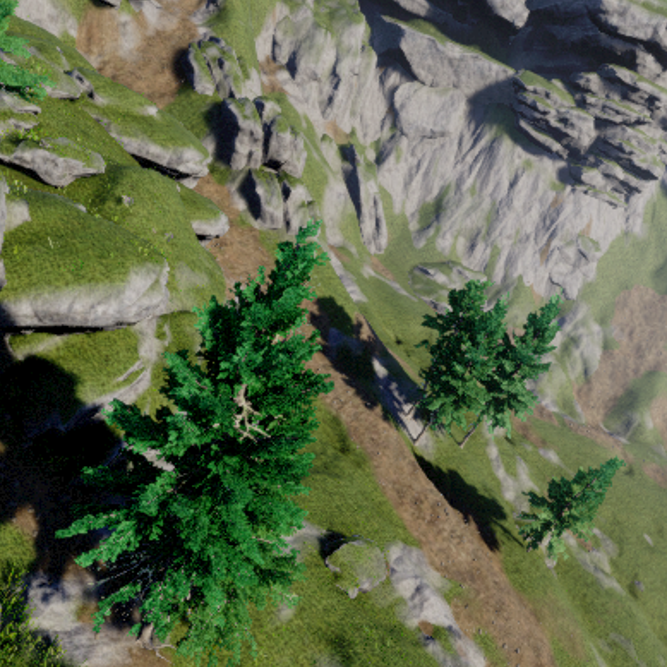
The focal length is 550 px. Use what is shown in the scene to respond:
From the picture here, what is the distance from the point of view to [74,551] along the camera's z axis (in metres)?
17.8

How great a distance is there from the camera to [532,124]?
243ft

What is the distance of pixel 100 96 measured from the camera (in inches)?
1392

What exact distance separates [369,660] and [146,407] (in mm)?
13325

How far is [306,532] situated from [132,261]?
1474 centimetres

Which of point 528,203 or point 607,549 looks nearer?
point 607,549

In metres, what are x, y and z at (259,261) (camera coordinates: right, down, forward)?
(-5.64, -5.74, 44.66)

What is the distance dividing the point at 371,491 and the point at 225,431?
23078 mm

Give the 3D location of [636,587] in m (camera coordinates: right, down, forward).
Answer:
(26.84, 22.36, 45.62)

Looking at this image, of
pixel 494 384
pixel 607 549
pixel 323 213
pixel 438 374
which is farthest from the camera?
pixel 323 213

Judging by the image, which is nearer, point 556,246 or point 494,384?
point 494,384

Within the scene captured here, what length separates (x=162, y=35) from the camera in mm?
54102

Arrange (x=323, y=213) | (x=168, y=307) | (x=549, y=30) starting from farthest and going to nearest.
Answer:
(x=549, y=30) > (x=323, y=213) > (x=168, y=307)

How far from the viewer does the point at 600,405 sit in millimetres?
72873

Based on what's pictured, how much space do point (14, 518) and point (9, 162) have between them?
59.8ft

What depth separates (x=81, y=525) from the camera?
13029 mm

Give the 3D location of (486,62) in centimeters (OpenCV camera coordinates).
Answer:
(2089, -3660, 7277)

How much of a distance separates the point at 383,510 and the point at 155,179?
75.2 ft

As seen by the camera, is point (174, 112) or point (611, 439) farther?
point (611, 439)

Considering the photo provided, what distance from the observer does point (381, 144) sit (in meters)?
76.1

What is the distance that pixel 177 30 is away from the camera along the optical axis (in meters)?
55.4

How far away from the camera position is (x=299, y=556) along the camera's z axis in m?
24.5

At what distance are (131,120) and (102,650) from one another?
3007 centimetres
